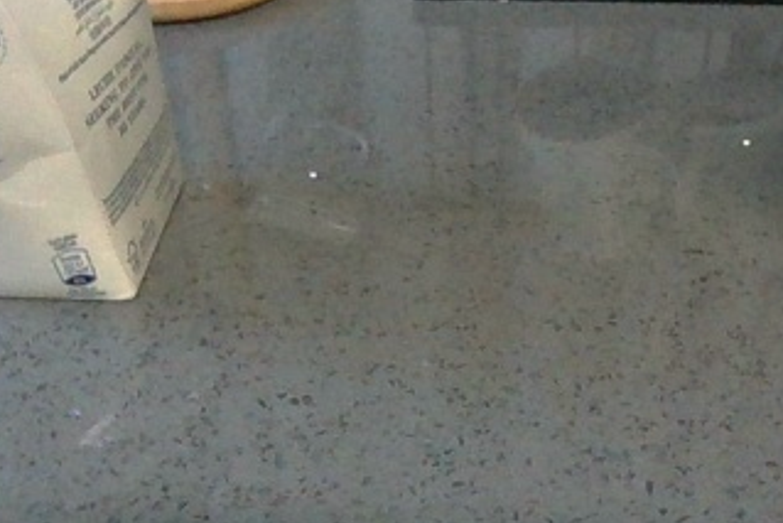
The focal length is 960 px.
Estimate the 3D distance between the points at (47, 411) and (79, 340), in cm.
2.9
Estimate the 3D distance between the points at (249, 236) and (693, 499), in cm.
16.9
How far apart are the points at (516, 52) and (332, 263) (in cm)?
19.1
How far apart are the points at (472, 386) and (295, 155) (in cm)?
14.0
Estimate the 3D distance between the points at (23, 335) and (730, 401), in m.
0.20
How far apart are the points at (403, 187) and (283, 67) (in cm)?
11.8
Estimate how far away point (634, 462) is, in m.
0.24
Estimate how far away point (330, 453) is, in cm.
24.8
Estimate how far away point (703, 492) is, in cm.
23.7
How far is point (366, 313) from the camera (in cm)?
29.4
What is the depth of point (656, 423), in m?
0.26
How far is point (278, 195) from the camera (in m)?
0.36
